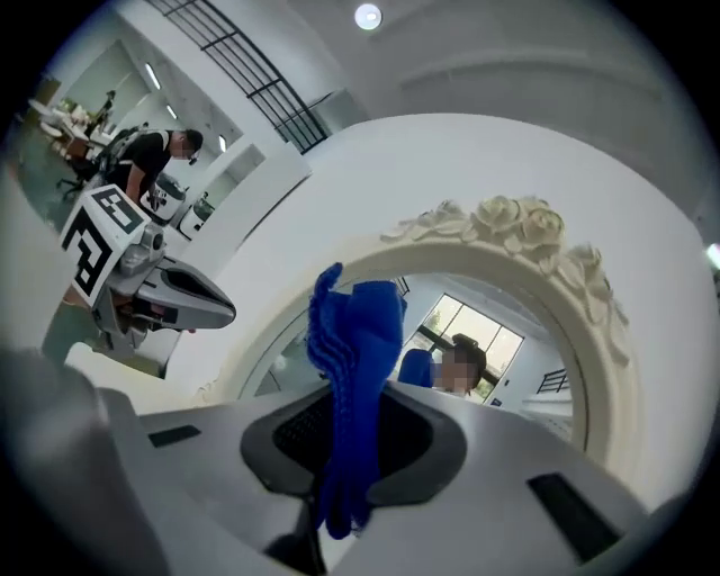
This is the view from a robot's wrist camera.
Query: Depth-wise, pixel (399, 343) or pixel (510, 236): which comes first?
Result: pixel (399, 343)
Query: Okay, pixel (231, 393) versus pixel (335, 406): which one's closer to the camera?
Result: pixel (335, 406)
Query: Estimate the camera's range to pixel (366, 380). (in centimeters)
Result: 7.9
Query: How far is pixel (332, 312) from me, looking through this camera (centimeters)?
Result: 9.7
Query: How much distance lies between pixel (510, 236) and pixel (231, 393), point to point (centimeters)?
Result: 47.9
